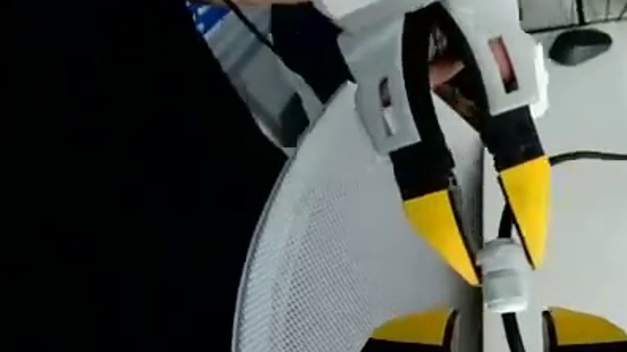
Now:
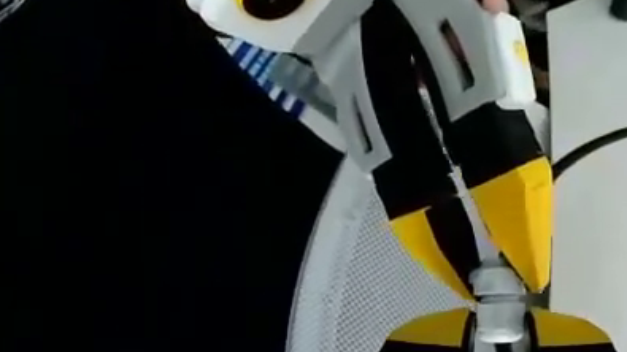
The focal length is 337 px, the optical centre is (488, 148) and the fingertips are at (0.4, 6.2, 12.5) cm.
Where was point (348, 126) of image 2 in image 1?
[371, 108]
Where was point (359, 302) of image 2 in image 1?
[307, 300]
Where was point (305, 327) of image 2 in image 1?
[254, 324]
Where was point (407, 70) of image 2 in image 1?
[425, 68]
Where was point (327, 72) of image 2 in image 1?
[354, 53]
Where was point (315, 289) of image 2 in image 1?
[263, 284]
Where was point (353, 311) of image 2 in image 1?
[301, 309]
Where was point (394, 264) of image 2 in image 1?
[340, 263]
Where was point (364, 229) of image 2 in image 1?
[312, 225]
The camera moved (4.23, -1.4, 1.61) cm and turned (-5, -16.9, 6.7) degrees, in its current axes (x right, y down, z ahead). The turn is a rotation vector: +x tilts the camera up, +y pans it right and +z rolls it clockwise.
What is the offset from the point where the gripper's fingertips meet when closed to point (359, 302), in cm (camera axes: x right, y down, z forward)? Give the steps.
Same point in image 1: (307, 300)
Lens distortion: too large to triangulate
Depth ≈ 22.0 cm
Right of the camera ≈ -9.6 cm
Down from the camera ≈ 11.4 cm
Offset = (right, down, depth) - fingertips = (-9.6, 11.4, 22.0) - (0.4, 6.2, 12.5) = (-10.0, 5.2, 9.5) cm
If I closed now, would that point be between the fingertips? no
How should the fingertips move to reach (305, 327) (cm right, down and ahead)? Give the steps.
Same point in image 1: (254, 324)
Lens distortion: too large to triangulate
Depth ≈ 18.3 cm
Right of the camera ≈ -12.5 cm
Down from the camera ≈ 12.3 cm
Offset = (right, down, depth) - fingertips = (-12.5, 12.3, 18.3) - (0.4, 6.2, 12.5) = (-12.9, 6.1, 5.8) cm
If I closed now, would that point be between the fingertips? no
